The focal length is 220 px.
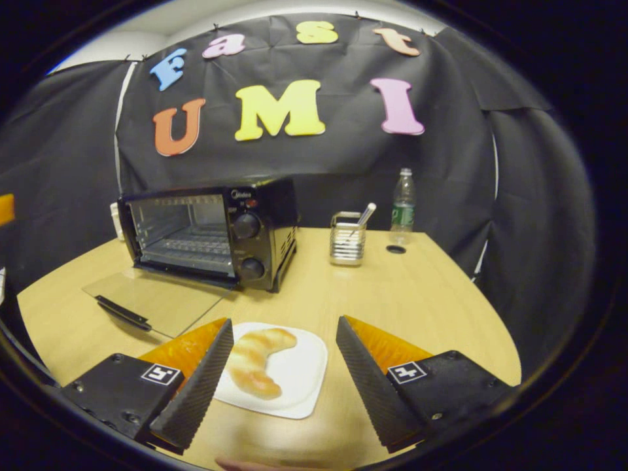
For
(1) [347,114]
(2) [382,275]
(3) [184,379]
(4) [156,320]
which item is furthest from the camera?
(1) [347,114]

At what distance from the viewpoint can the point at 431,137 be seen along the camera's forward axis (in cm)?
64.2

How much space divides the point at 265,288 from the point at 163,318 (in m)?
0.186

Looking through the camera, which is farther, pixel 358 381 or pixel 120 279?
pixel 120 279

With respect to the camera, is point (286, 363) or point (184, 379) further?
point (286, 363)

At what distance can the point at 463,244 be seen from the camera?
73.1 centimetres

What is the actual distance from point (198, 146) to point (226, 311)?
82.6cm

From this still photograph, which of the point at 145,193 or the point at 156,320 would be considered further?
the point at 145,193

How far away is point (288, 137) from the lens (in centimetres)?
72.8

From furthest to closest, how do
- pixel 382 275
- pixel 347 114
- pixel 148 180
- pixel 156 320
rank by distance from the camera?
pixel 148 180, pixel 347 114, pixel 382 275, pixel 156 320

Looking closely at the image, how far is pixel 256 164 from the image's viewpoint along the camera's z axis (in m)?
0.766

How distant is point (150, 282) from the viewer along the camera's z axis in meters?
0.341

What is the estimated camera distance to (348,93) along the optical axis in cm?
64.8

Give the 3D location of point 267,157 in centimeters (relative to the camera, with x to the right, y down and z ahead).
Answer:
(-17.3, -34.5, 75.5)

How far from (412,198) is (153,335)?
0.663 metres

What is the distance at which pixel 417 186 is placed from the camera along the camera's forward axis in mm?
712

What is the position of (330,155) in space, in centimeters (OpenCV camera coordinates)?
(6.8, -33.7, 73.3)

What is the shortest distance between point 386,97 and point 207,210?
0.800 meters

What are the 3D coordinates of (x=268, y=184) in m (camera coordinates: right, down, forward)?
(-0.066, -0.086, 0.301)

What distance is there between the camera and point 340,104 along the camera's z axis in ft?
2.192

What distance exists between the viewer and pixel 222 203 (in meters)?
0.279

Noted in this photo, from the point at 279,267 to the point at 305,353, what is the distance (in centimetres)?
19.4

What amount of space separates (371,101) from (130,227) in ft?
2.977
